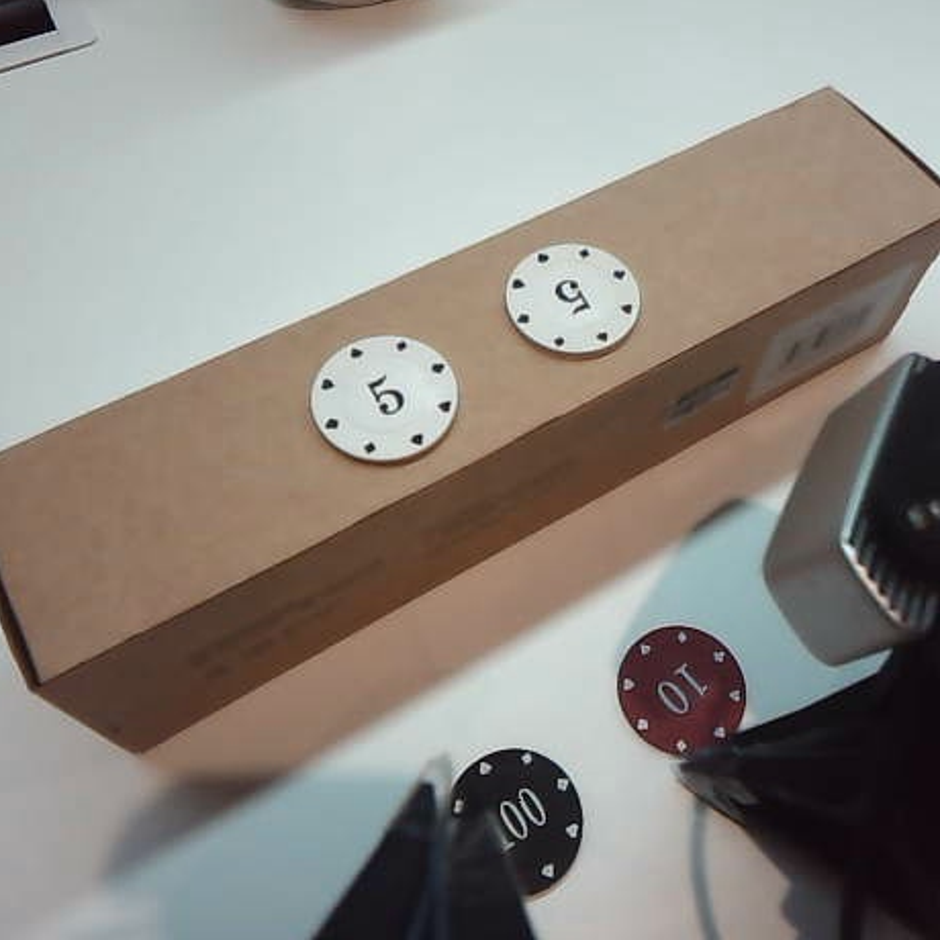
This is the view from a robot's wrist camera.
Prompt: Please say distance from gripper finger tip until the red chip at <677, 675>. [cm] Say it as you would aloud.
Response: twenty centimetres

